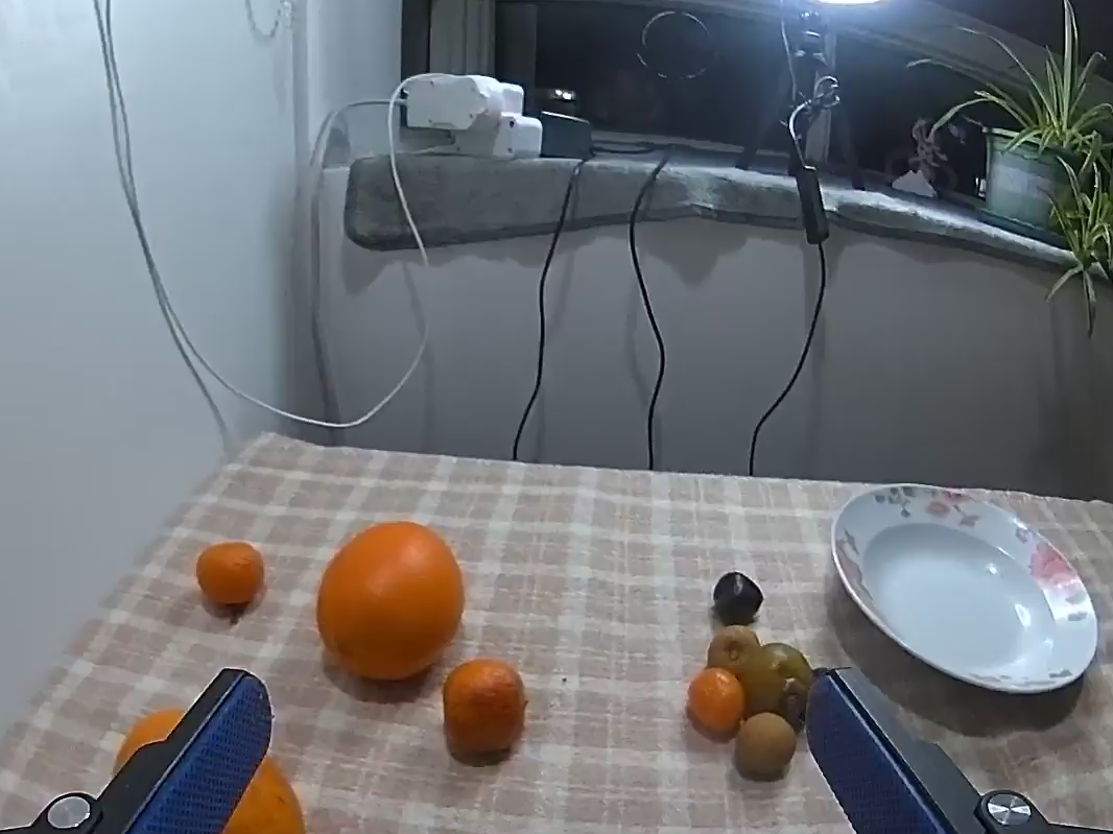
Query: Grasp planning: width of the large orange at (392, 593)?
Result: about 65 millimetres
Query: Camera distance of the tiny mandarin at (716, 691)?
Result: about 259 millimetres
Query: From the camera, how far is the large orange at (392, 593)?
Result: about 261 millimetres
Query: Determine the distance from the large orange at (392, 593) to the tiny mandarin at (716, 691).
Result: about 144 millimetres
